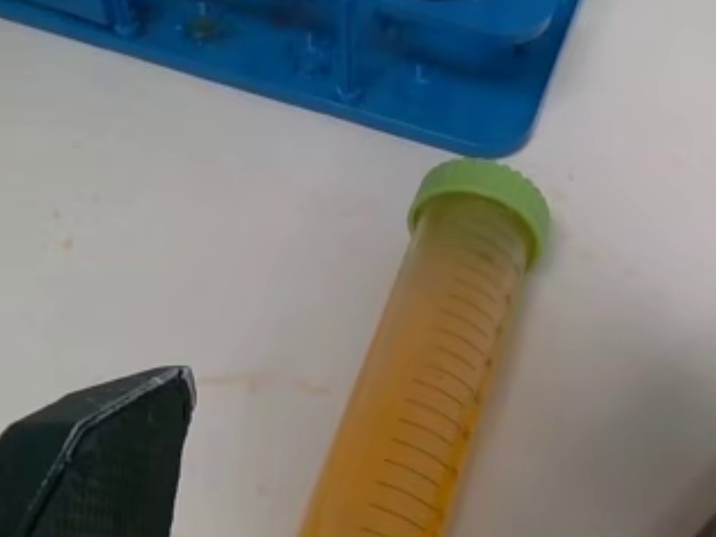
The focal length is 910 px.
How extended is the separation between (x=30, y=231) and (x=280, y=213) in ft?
0.21

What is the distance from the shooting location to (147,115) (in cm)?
27.6

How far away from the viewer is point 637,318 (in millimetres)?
234

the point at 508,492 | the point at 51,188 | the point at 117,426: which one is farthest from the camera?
the point at 51,188

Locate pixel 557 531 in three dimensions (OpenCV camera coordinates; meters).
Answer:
(0.044, 0.059, 0.196)

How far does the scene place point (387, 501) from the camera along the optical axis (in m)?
0.18

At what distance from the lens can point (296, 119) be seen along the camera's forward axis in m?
0.28

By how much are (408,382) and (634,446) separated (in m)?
0.06

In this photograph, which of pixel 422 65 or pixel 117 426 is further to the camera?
pixel 422 65

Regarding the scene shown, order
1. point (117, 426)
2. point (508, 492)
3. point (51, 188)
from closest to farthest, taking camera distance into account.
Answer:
point (117, 426), point (508, 492), point (51, 188)

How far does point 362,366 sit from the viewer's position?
7.96 inches

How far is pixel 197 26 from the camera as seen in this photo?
284 millimetres

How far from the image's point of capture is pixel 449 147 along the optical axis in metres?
0.27

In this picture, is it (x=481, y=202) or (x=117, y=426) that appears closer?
(x=117, y=426)

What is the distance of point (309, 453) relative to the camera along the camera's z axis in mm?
206

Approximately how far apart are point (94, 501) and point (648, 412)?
170 mm

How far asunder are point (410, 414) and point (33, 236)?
4.63 inches

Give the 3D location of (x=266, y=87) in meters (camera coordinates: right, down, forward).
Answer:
(-0.027, -0.053, 0.274)

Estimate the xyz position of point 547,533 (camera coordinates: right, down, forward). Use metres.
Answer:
(0.042, 0.059, 0.196)

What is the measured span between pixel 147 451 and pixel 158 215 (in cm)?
17.0

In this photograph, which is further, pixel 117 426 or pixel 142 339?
pixel 142 339

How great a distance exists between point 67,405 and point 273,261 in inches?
6.29

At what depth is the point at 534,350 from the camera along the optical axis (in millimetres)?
226
